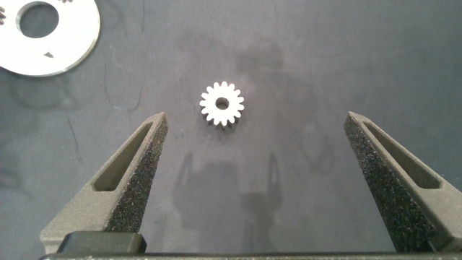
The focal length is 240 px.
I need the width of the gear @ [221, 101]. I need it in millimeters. 46 millimeters
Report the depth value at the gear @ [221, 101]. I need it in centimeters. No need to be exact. 27 centimeters
